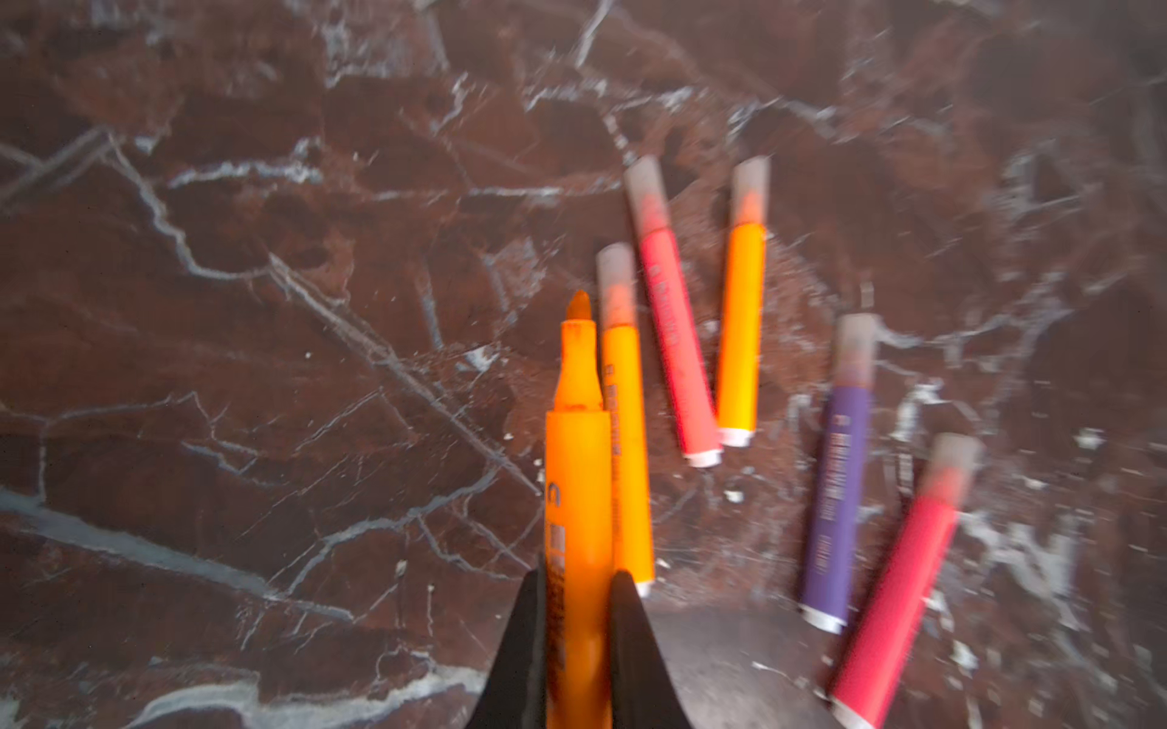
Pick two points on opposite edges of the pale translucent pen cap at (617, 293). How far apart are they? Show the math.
Physical size: about 3.5 cm
Edges: (615, 244), (619, 325)
Apparent size = sqrt((619 - 615)^2 + (325 - 244)^2) = 81 px
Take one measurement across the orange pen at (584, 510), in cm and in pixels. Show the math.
Physical size: about 1.4 cm
Edges: (545, 510), (611, 510)
Apparent size = 611 - 545 = 66 px
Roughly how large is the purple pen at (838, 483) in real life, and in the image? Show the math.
Physical size: about 13.4 cm
Edges: (821, 629), (858, 314)
Apparent size = sqrt((858 - 821)^2 + (629 - 314)^2) = 317 px
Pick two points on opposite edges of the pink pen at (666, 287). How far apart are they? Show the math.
Physical size: about 13.5 cm
Edges: (638, 160), (706, 466)
Apparent size = sqrt((706 - 638)^2 + (466 - 160)^2) = 313 px
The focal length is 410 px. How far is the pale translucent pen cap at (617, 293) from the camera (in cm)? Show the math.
Distance = focal length * physical size / apparent size = 410 * 3.5 / 81 = 17.7 cm
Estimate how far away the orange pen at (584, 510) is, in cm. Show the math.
Distance = focal length * physical size / apparent size = 410 * 1.4 / 66 = 8.7 cm
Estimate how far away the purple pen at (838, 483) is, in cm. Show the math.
Distance = focal length * physical size / apparent size = 410 * 13.4 / 317 = 17.3 cm
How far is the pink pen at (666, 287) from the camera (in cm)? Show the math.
Distance = focal length * physical size / apparent size = 410 * 13.5 / 313 = 17.7 cm
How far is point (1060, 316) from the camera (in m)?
0.241
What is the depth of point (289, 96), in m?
0.180
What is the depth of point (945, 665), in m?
0.182
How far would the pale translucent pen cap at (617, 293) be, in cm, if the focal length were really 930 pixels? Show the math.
Distance = focal length * physical size / apparent size = 930 * 3.5 / 81 = 40.2 cm
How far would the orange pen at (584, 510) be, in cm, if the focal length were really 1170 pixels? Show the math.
Distance = focal length * physical size / apparent size = 1170 * 1.4 / 66 = 24.8 cm
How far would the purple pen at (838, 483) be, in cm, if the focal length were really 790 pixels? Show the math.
Distance = focal length * physical size / apparent size = 790 * 13.4 / 317 = 33.4 cm
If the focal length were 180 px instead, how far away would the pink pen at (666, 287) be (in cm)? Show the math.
Distance = focal length * physical size / apparent size = 180 * 13.5 / 313 = 7.8 cm
